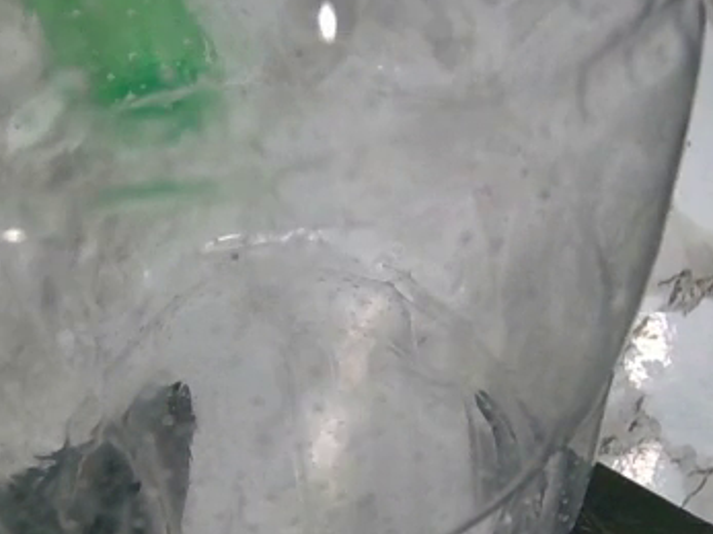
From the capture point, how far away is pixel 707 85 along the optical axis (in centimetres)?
33.0

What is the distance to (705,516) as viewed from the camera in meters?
0.234

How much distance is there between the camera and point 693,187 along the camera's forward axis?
11.87 inches

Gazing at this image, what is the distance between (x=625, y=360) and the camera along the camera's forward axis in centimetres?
26.2

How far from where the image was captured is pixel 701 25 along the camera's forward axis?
35.3 cm

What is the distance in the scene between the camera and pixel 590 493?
0.304 feet

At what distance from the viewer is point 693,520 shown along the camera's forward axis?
87 mm
